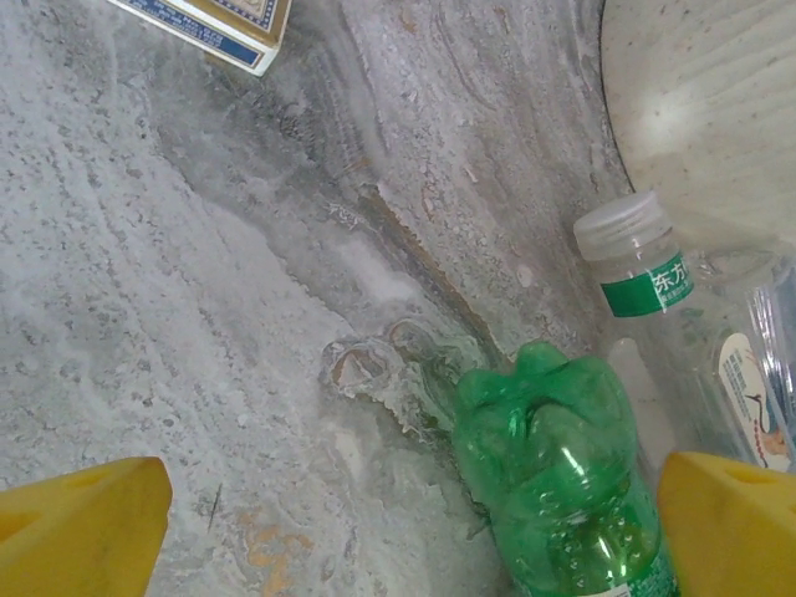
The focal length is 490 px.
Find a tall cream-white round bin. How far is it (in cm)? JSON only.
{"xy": [700, 71], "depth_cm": 23.6}
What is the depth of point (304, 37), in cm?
17.3
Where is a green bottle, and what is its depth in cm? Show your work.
Position in the image: (542, 432)
Edge pixels: (479, 501), (634, 461)
Span in the image = sqrt((634 - 479)^2 + (501 - 461)^2) = 160 px
Real span ≈ 5.4 cm
Distance from the camera = focal length * real span / span in the image = 490 * 5.4 / 160 = 16.5 cm
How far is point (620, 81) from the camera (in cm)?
27.1
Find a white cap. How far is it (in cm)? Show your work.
Position in the image: (634, 220)
Edge pixels: (608, 202), (633, 252)
Span in the image = sqrt((633 - 608)^2 + (252 - 202)^2) = 56 px
Real span ≈ 2.6 cm
Distance from the camera = focal length * real span / span in the image = 490 * 2.6 / 56 = 22.8 cm
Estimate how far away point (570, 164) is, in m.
0.26
